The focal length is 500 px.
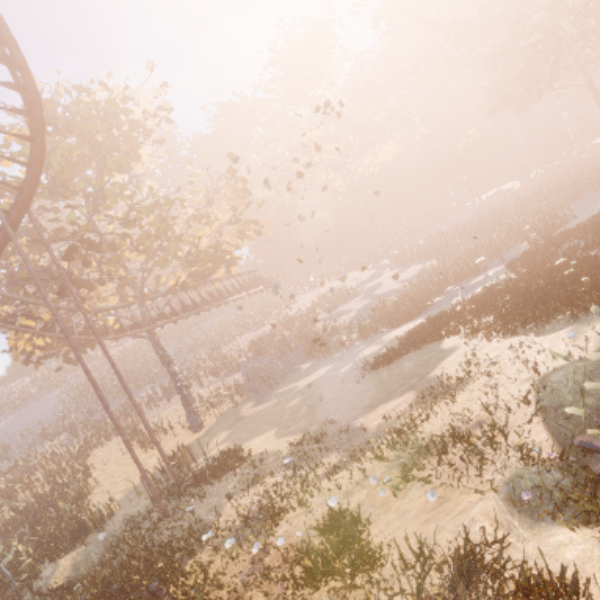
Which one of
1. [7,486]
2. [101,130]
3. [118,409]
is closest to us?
[101,130]

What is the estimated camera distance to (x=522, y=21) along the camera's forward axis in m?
41.7

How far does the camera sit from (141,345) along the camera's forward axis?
70272 millimetres

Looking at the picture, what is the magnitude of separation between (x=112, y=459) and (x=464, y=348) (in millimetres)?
24224

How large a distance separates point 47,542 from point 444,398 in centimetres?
1835

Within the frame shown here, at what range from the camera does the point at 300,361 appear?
32.6m

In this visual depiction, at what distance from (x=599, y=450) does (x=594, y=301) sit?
5519 mm

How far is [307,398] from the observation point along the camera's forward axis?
2220 centimetres

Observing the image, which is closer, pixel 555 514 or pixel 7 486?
pixel 555 514

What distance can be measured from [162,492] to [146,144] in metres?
21.8

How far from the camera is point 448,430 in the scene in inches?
389

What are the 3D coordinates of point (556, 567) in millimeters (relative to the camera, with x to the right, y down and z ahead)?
(3347, 3467, 6405)

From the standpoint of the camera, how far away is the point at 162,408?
3730 cm

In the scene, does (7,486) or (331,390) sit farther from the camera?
(7,486)

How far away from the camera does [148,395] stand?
4044 cm

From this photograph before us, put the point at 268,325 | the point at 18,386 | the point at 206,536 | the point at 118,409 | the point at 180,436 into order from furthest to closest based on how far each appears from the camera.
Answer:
the point at 18,386
the point at 268,325
the point at 118,409
the point at 180,436
the point at 206,536

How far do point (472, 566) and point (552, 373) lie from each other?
4617 millimetres

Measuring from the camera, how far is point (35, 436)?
4574cm

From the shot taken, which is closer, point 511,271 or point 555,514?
point 555,514

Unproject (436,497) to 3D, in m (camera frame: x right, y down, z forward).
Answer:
(2.42, 3.46, 8.78)

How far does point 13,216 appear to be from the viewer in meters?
17.1

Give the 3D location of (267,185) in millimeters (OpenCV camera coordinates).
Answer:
(-1197, -4373, 19077)

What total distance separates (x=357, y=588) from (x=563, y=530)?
3.18 metres
